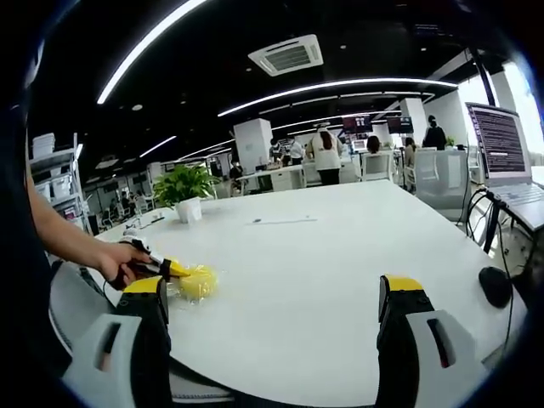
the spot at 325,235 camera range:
49.3 centimeters
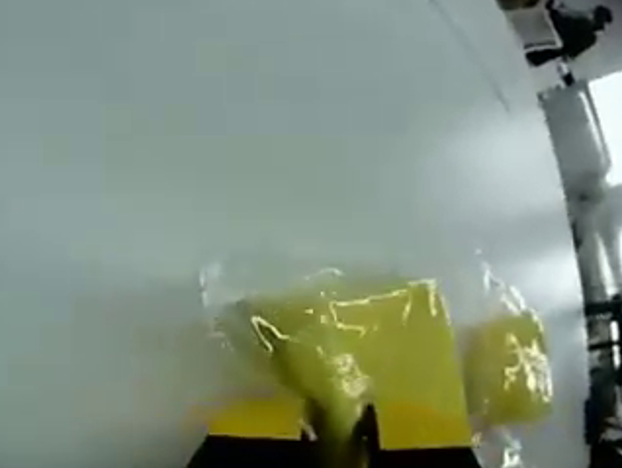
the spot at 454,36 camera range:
42.0 centimeters
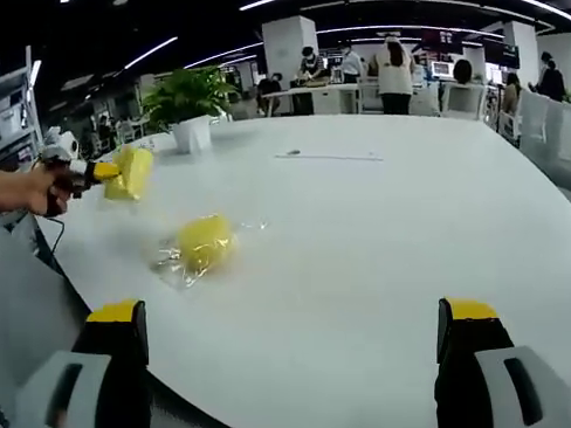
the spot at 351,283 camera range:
25.5 centimeters
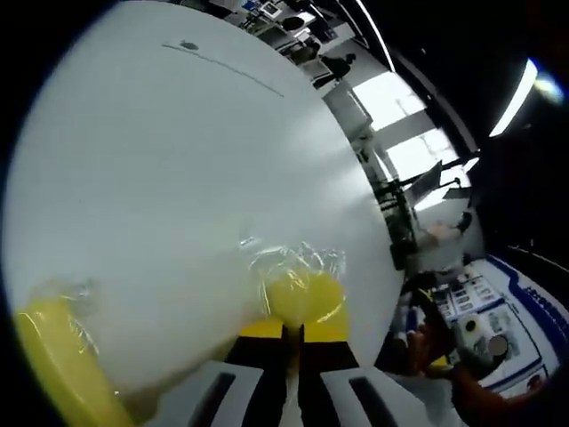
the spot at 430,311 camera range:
27.4 centimeters
